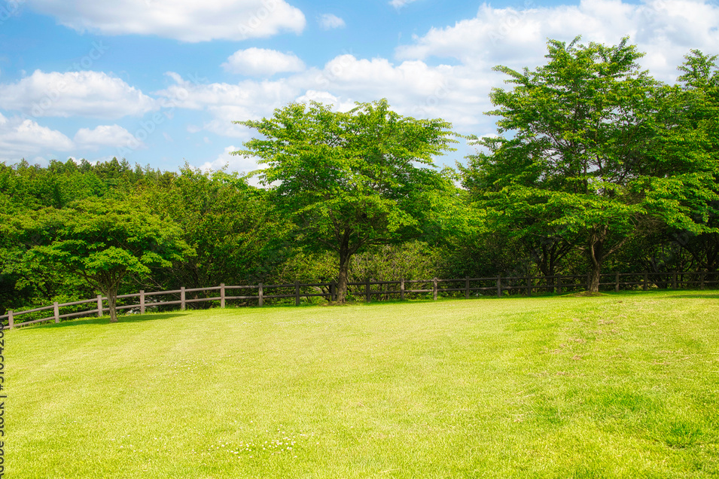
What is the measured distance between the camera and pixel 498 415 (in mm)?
6374

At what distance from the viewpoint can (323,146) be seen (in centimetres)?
2252

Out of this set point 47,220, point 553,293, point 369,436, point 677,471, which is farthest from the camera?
point 553,293

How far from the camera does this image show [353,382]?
8.20 m

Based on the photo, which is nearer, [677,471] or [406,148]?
[677,471]

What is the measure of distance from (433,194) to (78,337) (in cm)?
1536

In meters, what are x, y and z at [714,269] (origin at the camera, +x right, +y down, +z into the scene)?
(22.59, 1.89, 31.99)

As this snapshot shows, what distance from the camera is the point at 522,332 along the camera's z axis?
36.3ft

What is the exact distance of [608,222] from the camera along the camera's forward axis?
2483 cm

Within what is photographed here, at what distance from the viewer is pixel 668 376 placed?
23.0 feet

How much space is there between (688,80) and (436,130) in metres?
16.1

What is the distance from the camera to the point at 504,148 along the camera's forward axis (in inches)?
1069

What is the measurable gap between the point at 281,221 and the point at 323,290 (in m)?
4.74

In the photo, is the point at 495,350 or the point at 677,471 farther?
the point at 495,350

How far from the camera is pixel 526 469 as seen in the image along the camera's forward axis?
485 cm

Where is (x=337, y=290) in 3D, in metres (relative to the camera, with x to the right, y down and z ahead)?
(-1.12, 2.61, 25.75)

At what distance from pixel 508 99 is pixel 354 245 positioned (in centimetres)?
1108

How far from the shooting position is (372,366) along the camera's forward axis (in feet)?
30.5

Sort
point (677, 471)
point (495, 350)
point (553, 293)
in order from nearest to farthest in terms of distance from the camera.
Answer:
point (677, 471)
point (495, 350)
point (553, 293)

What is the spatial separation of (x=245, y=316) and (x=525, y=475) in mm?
16004

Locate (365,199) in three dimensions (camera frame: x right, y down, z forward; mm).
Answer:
(271, -1787, 22684)

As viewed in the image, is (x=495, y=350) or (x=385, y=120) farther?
(x=385, y=120)

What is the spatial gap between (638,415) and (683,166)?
24.2m
